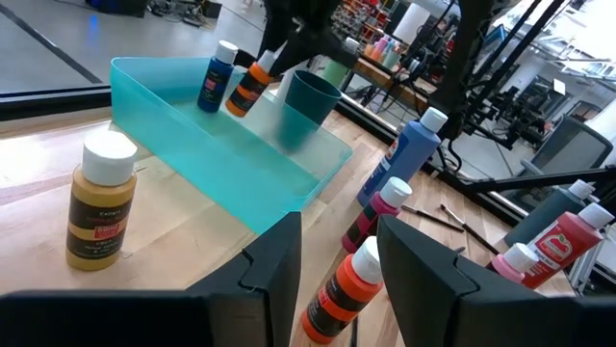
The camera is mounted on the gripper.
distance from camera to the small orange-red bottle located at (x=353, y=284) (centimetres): 22.7
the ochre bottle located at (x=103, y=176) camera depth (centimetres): 18.7
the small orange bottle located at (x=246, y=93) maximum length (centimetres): 10.0
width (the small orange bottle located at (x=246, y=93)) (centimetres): 3.2
